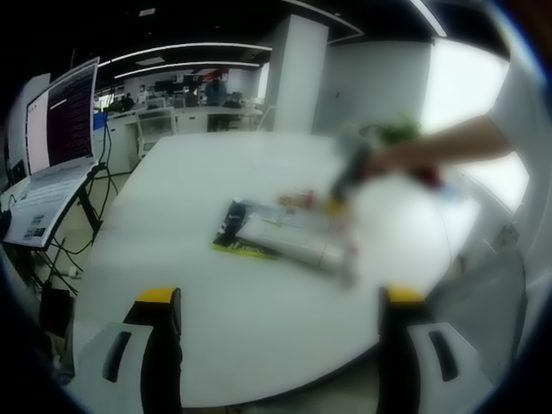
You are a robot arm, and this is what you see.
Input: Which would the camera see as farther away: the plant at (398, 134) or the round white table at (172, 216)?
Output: plant
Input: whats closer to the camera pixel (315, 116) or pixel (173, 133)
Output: pixel (173, 133)
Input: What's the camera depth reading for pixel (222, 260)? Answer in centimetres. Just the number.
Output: 28.3
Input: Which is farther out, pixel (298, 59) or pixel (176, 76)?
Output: pixel (176, 76)
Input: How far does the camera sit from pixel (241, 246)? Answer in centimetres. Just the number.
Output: 31.1
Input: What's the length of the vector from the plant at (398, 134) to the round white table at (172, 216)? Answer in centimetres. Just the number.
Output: 112.3
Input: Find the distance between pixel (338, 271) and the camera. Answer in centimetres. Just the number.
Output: 29.3
